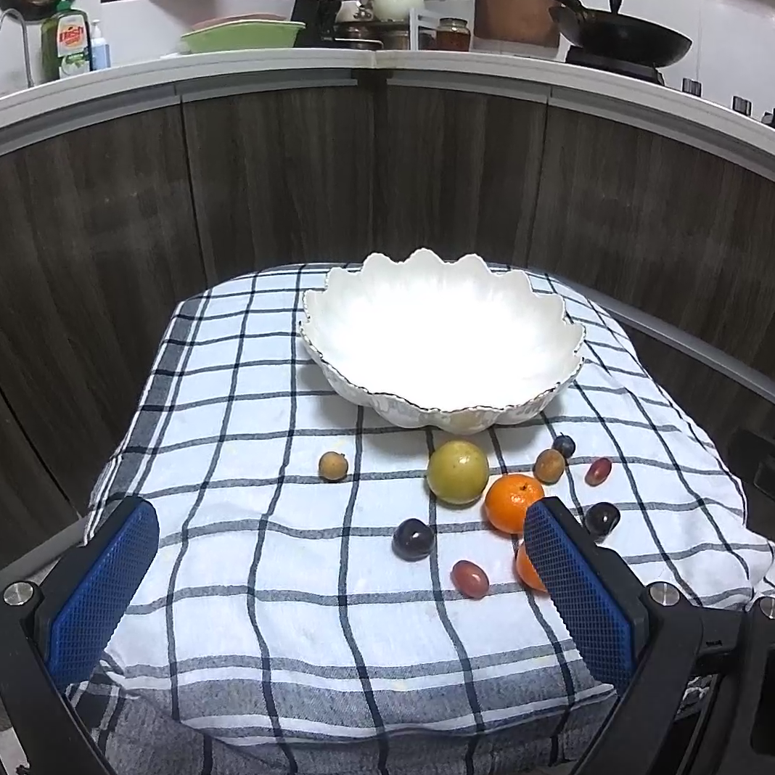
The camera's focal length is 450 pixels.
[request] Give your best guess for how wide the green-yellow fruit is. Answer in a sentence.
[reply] The physical width of the green-yellow fruit comes out to 4.7 centimetres.
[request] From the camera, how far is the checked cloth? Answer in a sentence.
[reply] Looking through the camera, the checked cloth is about 30.1 centimetres away.
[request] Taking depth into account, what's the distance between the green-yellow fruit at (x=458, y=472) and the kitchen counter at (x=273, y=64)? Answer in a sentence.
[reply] The vector from the green-yellow fruit to the kitchen counter has a length of 67.8 centimetres.
